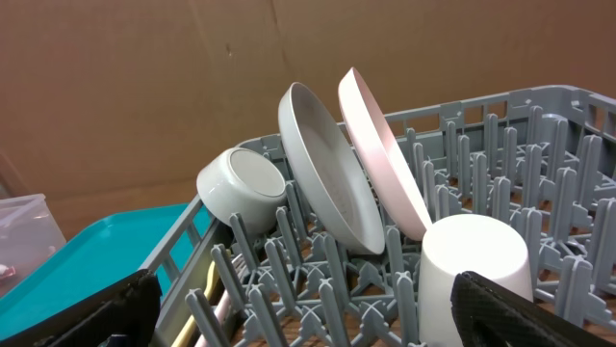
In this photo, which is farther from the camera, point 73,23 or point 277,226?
point 73,23

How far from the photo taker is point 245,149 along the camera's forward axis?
410mm

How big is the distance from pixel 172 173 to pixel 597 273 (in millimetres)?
720

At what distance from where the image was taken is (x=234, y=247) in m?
0.382

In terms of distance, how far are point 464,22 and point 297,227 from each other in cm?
41.7

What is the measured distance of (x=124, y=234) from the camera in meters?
0.538

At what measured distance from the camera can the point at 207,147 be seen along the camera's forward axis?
673mm

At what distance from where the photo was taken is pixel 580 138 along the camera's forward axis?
39.3 cm

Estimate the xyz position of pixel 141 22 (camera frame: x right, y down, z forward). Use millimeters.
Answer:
(-305, -278, 576)

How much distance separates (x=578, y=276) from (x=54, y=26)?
2.818ft

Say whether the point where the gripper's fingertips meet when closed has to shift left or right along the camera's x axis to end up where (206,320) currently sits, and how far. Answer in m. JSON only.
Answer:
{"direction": "left", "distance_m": 0.076}

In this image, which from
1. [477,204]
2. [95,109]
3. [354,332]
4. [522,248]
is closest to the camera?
[522,248]

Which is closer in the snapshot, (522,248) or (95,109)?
(522,248)

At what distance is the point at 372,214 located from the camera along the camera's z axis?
354 millimetres

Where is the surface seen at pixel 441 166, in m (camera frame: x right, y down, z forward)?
(0.209, -0.009, 0.479)

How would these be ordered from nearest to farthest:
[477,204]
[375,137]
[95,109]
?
[375,137]
[477,204]
[95,109]

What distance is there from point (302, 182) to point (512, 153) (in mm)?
291

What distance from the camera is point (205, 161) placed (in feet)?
2.263

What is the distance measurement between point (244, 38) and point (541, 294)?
54.6 centimetres

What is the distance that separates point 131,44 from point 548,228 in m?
0.718

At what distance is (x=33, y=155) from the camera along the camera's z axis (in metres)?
0.781

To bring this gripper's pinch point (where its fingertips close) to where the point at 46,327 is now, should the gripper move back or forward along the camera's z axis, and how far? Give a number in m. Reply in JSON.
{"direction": "back", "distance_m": 0.035}

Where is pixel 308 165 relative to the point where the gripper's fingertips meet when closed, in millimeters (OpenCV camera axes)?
(3, -40, 138)

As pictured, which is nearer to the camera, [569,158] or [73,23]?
[569,158]

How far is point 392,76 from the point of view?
0.547 meters

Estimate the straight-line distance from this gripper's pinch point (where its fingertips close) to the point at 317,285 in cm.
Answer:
23.5

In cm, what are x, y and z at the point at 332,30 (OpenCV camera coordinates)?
(4.7, -24.1, 52.9)
